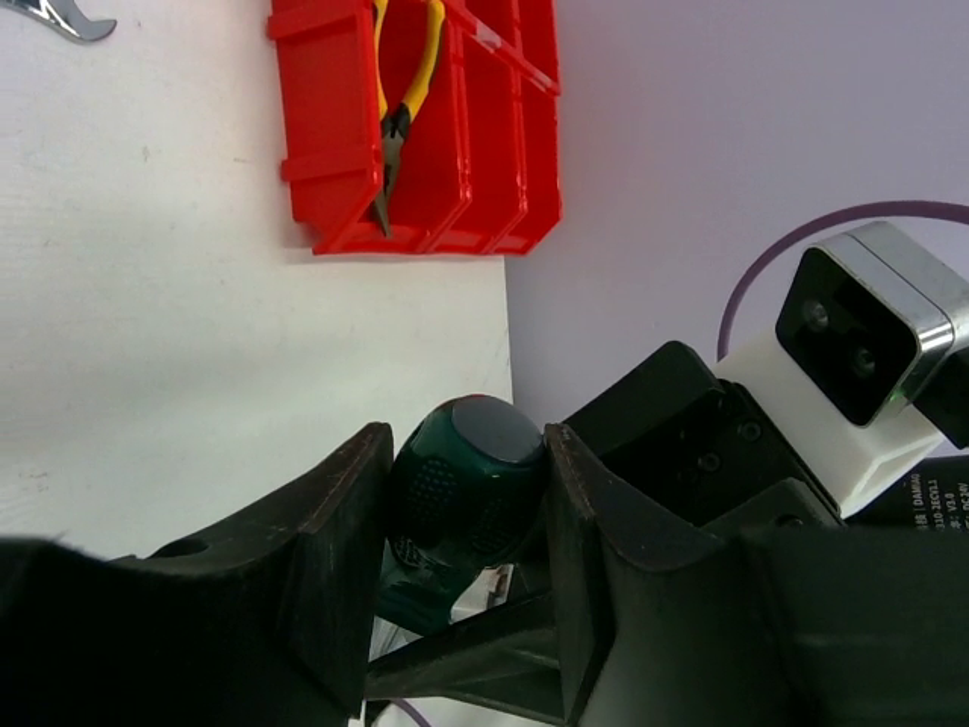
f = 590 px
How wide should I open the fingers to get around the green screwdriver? I'd put it at 3.3 cm.
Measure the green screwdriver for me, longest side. Maybe 6.3 cm.
